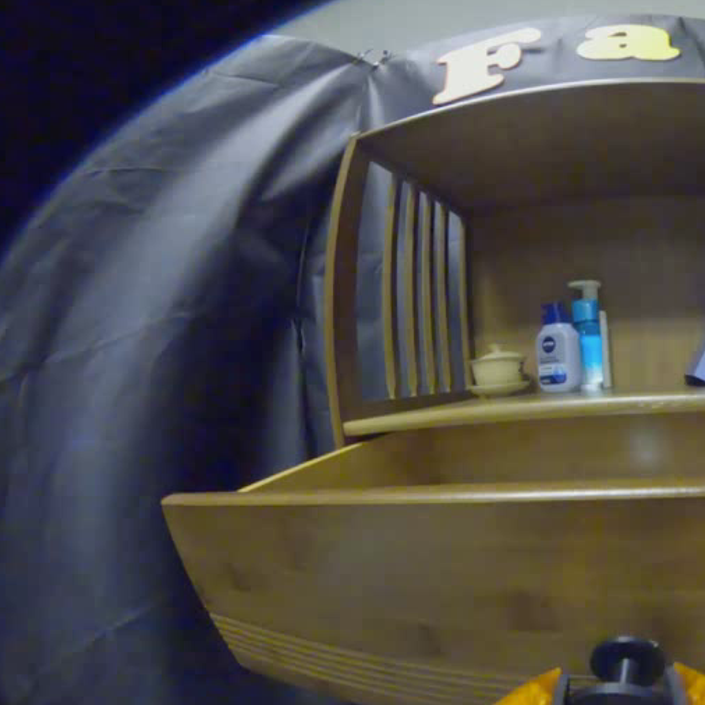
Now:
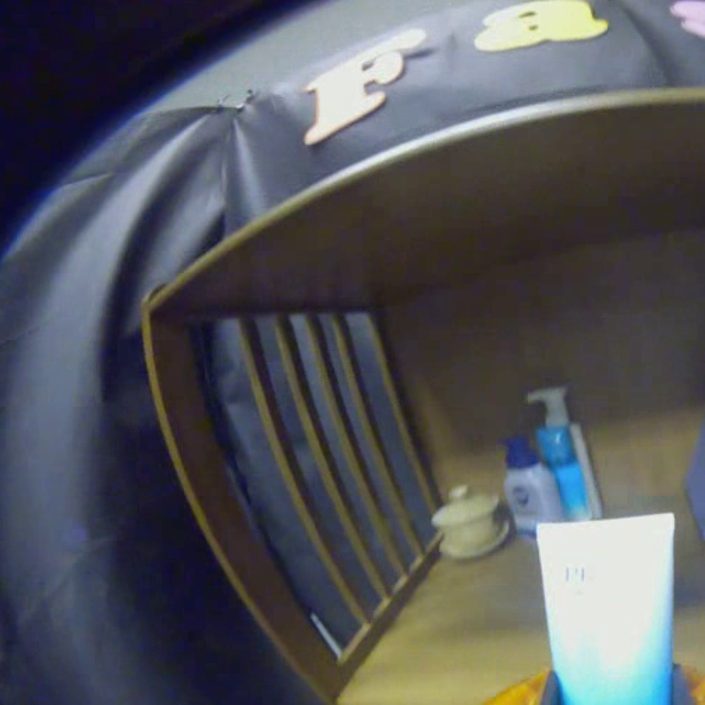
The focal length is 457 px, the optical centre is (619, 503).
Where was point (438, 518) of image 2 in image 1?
[472, 362]
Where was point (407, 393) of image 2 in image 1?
[473, 281]
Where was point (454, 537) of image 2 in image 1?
[485, 374]
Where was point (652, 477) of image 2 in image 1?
[658, 366]
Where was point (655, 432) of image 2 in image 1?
[665, 332]
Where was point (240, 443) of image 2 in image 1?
[312, 309]
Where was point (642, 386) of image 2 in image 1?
[660, 296]
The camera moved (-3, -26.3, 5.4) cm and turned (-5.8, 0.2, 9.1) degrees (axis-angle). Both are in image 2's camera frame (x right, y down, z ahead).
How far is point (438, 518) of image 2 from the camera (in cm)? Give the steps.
In image 1: (472, 362)
Lens distortion: too large to triangulate
Depth by eye ≈ 49.4 cm
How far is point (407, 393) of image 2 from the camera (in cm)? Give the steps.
In image 1: (473, 281)
Lens distortion: too large to triangulate
Depth by eye ≈ 52.6 cm
